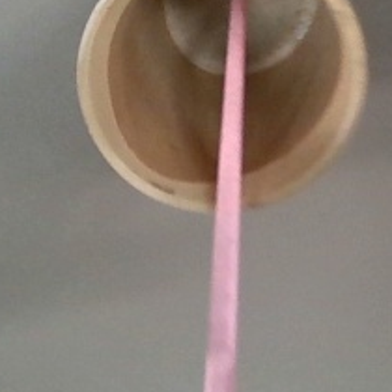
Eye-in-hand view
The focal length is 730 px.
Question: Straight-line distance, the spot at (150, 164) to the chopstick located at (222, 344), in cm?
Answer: The distance of the spot at (150, 164) from the chopstick located at (222, 344) is about 6.1 centimeters.

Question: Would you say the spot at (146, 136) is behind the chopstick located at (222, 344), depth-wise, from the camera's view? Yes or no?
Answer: Yes

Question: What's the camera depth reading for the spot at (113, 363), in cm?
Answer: The distance between the camera and the spot at (113, 363) comes out to 41.6 centimeters.

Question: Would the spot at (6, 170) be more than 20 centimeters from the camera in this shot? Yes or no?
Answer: Yes

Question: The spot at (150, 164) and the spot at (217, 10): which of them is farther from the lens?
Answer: Between the spot at (217, 10) and the spot at (150, 164), the one that lies farther from the camera is the spot at (217, 10).

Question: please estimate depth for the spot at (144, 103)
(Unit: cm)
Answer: The camera is separated from the spot at (144, 103) by 24.7 centimeters.

